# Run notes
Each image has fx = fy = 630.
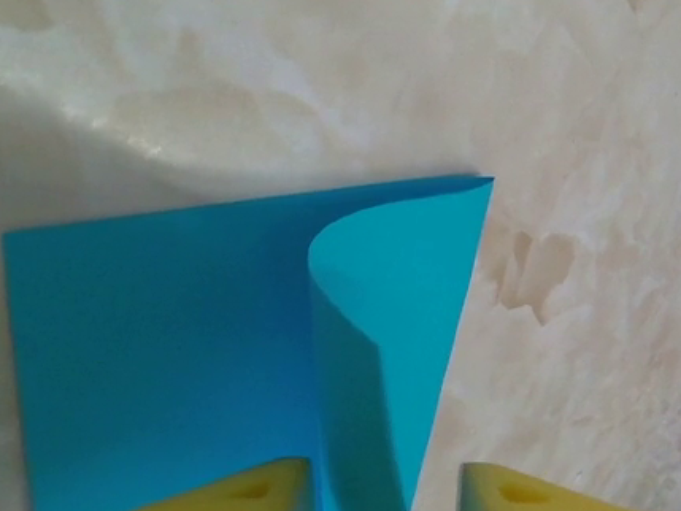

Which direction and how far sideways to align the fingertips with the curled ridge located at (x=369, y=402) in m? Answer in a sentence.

With respect to the gripper tips, the lateral displacement of the curled ridge located at (x=369, y=402) is 0.003 m left.

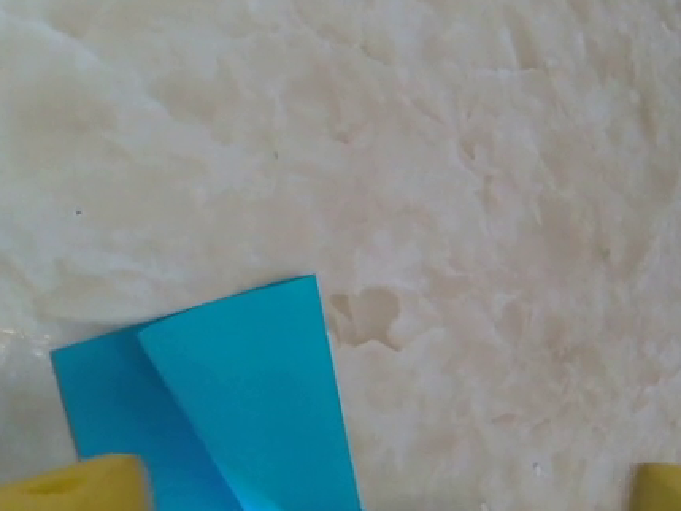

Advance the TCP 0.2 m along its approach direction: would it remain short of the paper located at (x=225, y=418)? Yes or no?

No.

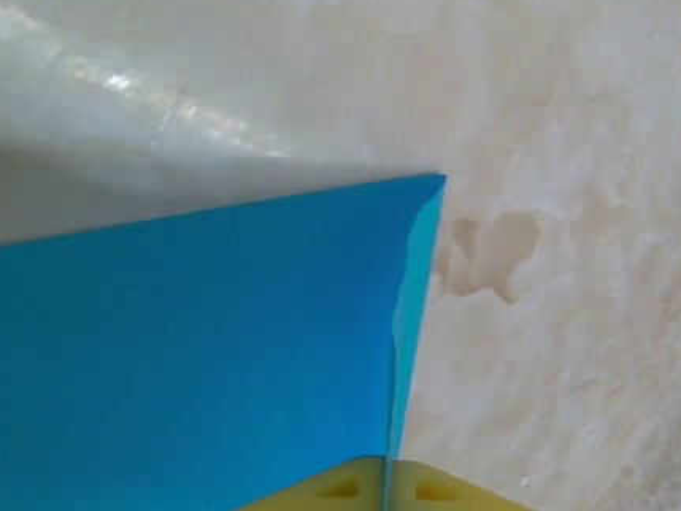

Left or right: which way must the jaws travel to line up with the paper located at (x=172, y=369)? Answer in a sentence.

To reach the paper located at (x=172, y=369), the hand has to go left.

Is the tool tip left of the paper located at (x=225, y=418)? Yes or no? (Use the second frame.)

No.

